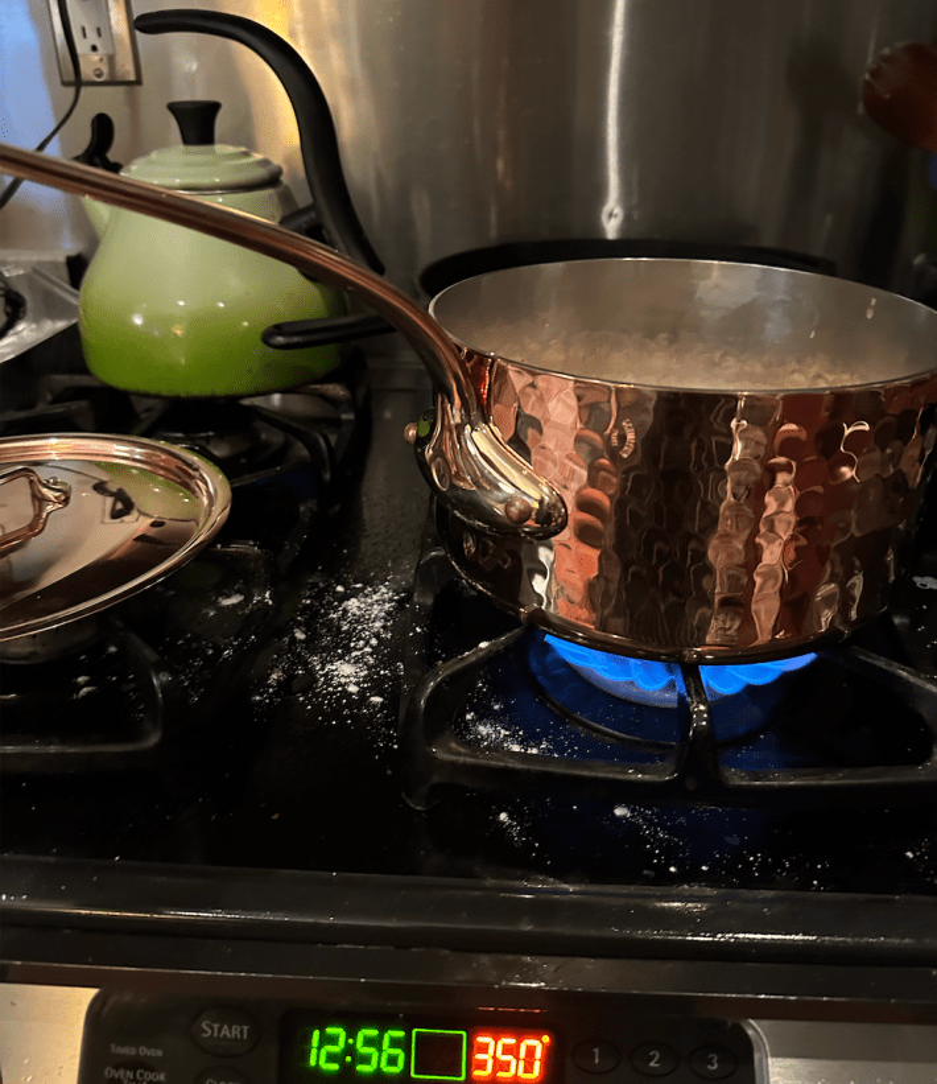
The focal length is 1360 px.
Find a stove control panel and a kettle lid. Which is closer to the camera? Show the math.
Stove control panel: at (400, 1043), depth ≈ 52.1 cm
Kettle lid: at (203, 157), depth ≈ 80.4 cm
Comparison: 52.1 < 80.4
Closer to the camera: stove control panel
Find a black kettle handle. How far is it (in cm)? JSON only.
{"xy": [305, 119], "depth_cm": 81.2}
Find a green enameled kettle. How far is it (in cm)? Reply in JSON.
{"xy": [198, 281], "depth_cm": 78.5}
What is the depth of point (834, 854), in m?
0.551
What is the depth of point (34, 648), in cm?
63.9
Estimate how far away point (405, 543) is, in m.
0.751
